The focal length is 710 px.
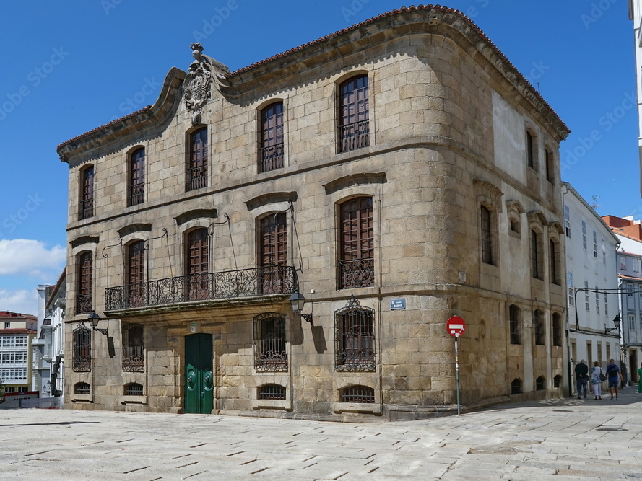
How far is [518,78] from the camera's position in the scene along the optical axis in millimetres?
22177

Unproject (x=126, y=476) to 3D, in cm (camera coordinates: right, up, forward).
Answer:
(-265, -321, 956)

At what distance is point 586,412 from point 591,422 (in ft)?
7.67

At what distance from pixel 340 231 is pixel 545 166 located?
10.5 metres

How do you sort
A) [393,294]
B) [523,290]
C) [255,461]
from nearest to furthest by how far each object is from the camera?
[255,461]
[393,294]
[523,290]

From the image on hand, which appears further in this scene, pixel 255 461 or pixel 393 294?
pixel 393 294

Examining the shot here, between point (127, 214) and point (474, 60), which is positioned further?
point (127, 214)

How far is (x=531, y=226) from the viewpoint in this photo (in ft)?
76.9

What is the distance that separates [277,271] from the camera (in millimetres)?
19606

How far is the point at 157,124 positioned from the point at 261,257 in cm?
687

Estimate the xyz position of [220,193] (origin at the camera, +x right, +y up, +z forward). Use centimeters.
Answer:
(-308, 144, 2160)

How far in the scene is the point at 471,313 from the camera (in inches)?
713

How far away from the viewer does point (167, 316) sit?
859 inches

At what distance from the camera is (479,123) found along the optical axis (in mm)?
19864

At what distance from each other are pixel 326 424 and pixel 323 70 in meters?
9.50

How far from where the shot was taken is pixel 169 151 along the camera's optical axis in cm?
2355

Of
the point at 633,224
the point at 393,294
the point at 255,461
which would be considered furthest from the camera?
the point at 633,224

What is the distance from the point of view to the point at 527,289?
22.6 metres

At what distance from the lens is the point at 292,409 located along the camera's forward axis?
749 inches

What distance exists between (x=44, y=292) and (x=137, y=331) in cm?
5214

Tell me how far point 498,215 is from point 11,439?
45.7 feet

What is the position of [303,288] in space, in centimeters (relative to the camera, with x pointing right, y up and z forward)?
(-47, -130, 1917)

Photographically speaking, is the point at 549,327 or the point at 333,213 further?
the point at 549,327
